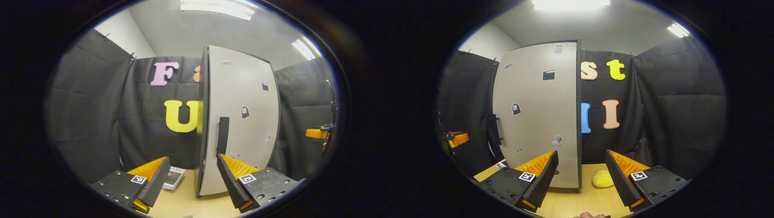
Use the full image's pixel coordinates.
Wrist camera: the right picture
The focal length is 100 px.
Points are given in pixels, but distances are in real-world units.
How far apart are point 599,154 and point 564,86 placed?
2.730ft

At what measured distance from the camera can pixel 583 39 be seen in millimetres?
870

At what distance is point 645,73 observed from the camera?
2.314ft

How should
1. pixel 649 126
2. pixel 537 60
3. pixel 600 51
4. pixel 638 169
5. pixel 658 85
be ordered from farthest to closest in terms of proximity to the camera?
pixel 600 51 > pixel 649 126 > pixel 658 85 > pixel 537 60 > pixel 638 169

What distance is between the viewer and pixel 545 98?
307 millimetres

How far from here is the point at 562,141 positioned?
0.32 metres

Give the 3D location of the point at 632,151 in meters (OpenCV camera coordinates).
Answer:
(0.510, 0.447, 0.790)

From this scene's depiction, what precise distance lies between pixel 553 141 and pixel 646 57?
1078 millimetres

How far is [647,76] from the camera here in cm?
67.6

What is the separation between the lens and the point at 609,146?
0.87 meters

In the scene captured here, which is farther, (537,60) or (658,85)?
(658,85)

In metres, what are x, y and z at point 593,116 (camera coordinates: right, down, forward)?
(0.107, 0.047, 0.847)

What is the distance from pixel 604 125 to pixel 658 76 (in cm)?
68.9

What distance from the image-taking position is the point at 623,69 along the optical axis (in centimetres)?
87.3

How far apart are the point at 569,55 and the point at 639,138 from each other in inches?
37.18

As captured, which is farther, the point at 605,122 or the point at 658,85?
the point at 605,122

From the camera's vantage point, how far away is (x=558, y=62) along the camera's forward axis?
300 millimetres
